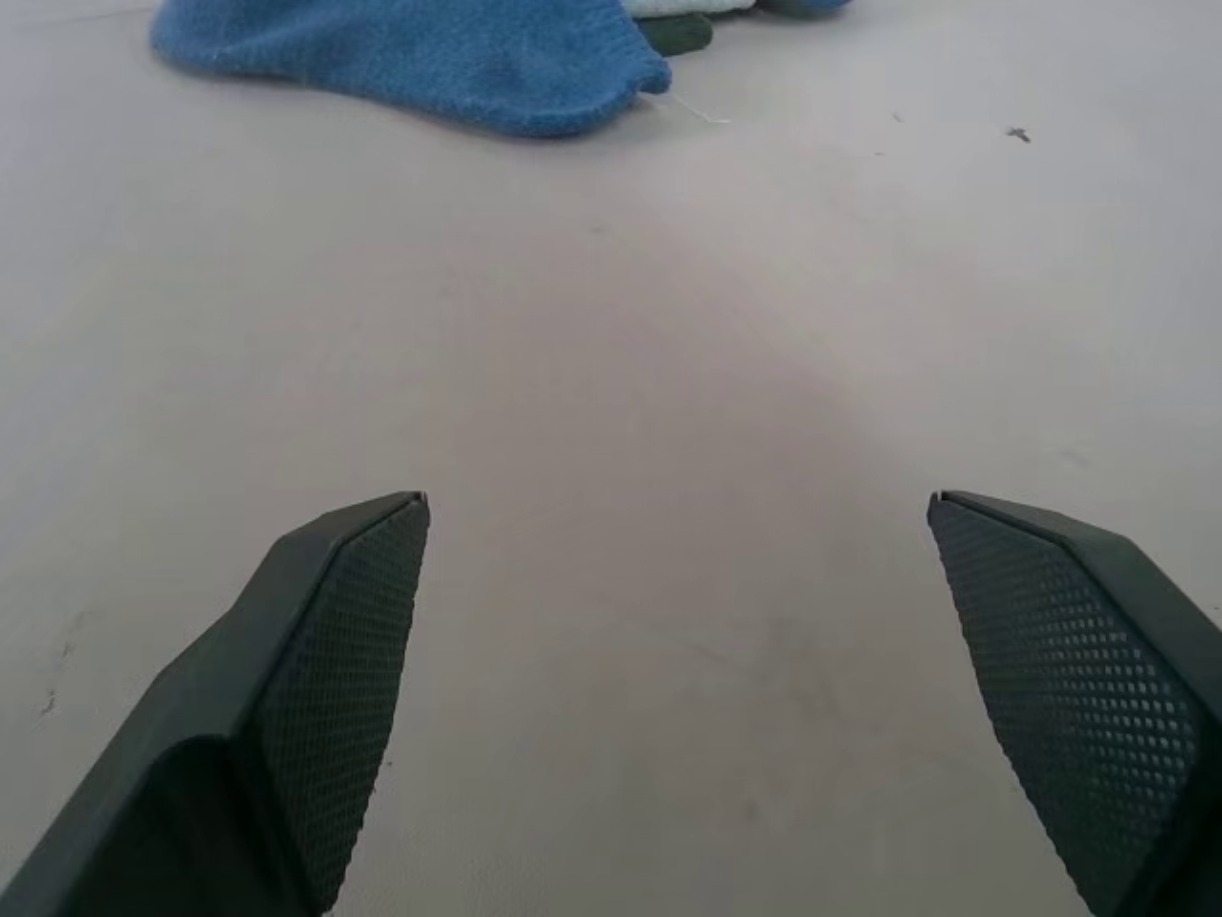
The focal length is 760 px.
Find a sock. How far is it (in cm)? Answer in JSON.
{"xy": [531, 67], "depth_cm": 22.9}
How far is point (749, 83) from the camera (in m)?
0.24
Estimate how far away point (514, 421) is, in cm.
14.7
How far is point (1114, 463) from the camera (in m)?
0.15
